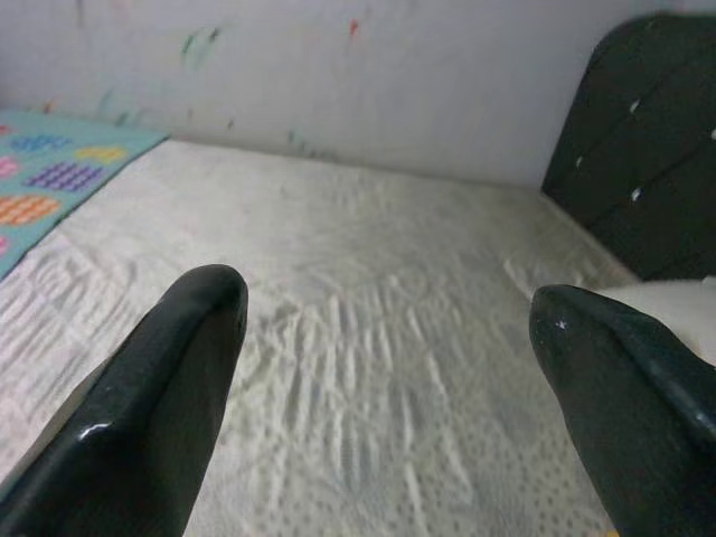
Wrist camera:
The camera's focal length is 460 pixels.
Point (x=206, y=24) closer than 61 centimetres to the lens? No
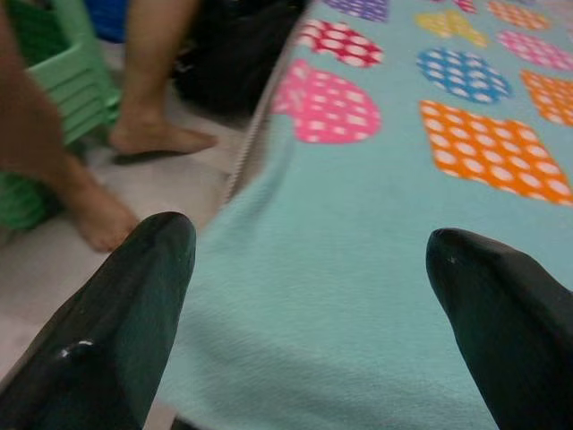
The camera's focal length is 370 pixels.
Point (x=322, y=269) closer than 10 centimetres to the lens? No
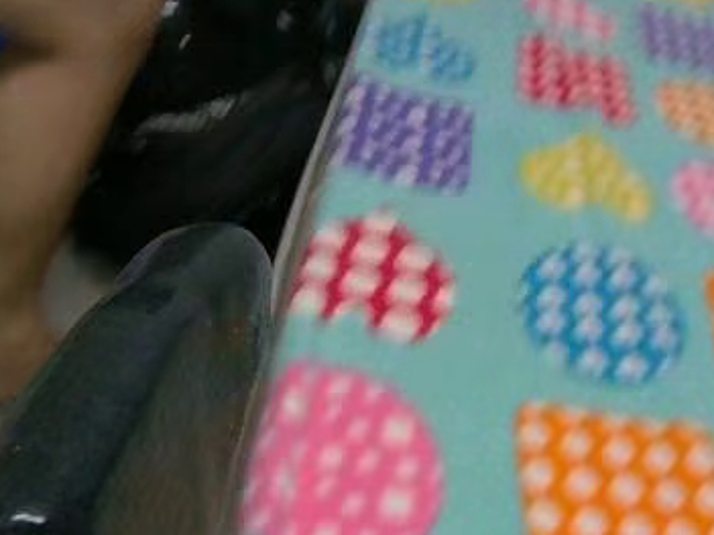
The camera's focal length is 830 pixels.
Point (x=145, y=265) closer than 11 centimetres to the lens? Yes
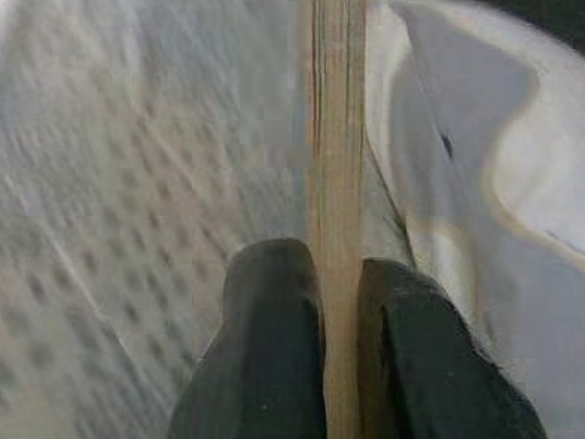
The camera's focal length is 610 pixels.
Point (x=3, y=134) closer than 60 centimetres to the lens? Yes
